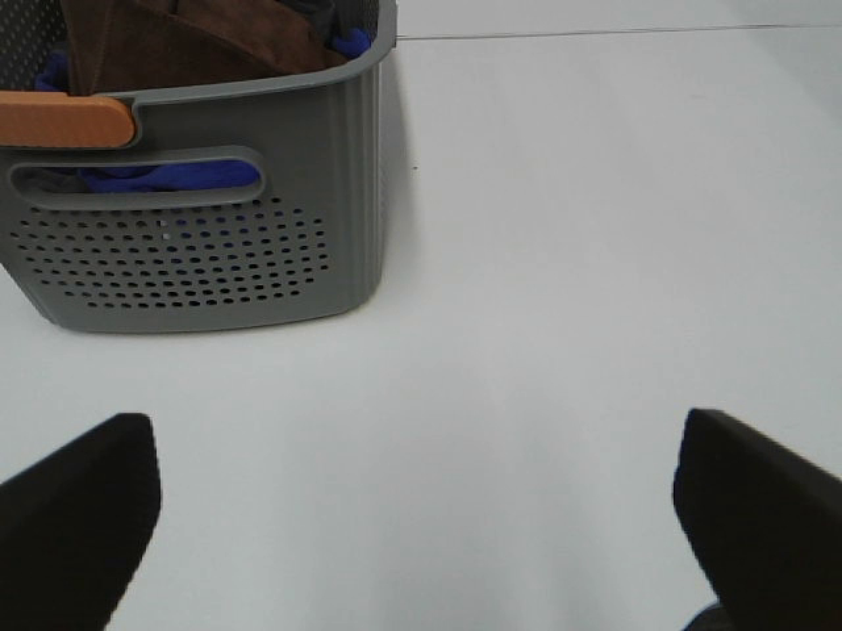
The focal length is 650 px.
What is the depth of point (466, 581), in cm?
34.0
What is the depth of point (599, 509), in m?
0.365
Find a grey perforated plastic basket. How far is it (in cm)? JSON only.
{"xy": [199, 263], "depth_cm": 37.7}
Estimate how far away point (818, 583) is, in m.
0.084
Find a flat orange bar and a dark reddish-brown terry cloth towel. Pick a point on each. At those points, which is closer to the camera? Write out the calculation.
Flat orange bar: at (59, 121), depth ≈ 28.6 cm
Dark reddish-brown terry cloth towel: at (186, 40), depth ≈ 43.5 cm
Depths: 28.6 < 43.5
Closer to the camera: flat orange bar
